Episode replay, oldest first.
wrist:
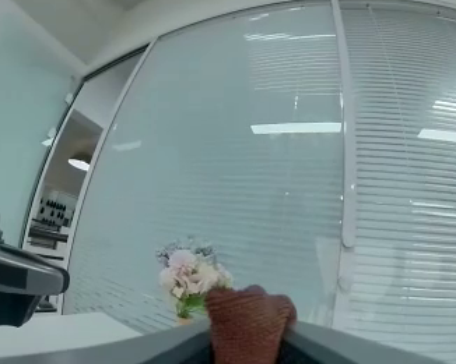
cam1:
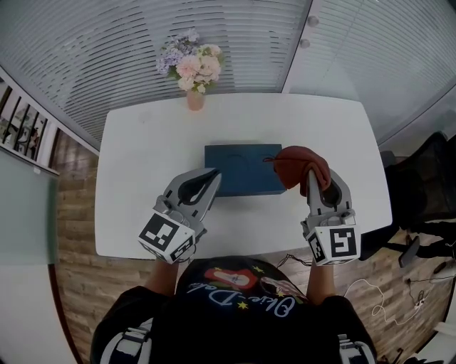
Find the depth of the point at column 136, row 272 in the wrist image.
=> approx. 66.2 cm
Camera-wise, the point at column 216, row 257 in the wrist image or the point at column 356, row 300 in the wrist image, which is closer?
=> the point at column 356, row 300 in the wrist image
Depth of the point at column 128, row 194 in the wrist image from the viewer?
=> approx. 81.6 cm
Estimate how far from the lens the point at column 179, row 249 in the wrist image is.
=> approx. 45.7 cm
